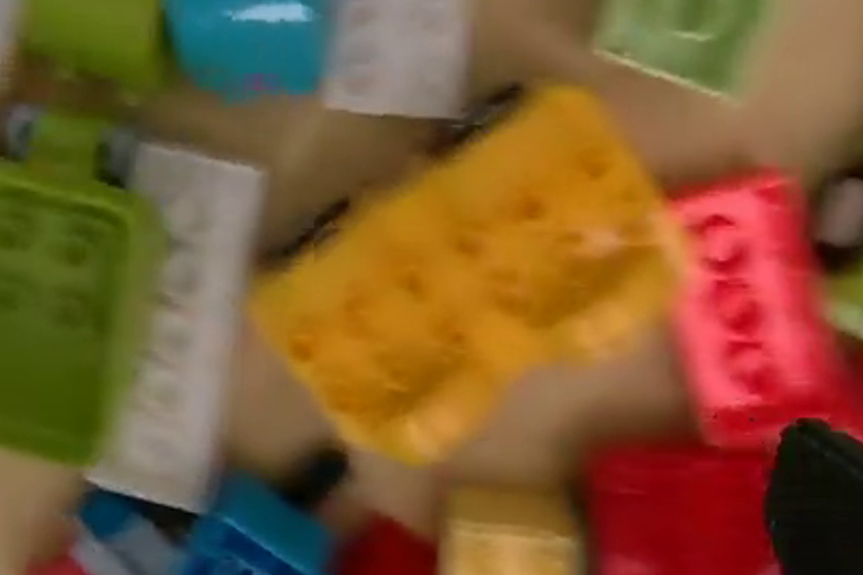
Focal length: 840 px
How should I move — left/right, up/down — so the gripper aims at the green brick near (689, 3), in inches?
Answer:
2.7 inches to the right, 1.0 inches up
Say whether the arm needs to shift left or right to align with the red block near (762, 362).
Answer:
right
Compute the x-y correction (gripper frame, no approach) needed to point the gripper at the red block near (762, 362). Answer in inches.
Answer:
3.8 inches to the right, 2.4 inches down
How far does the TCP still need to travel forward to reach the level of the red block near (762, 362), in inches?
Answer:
3.7 inches
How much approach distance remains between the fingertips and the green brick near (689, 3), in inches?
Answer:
4.3 inches
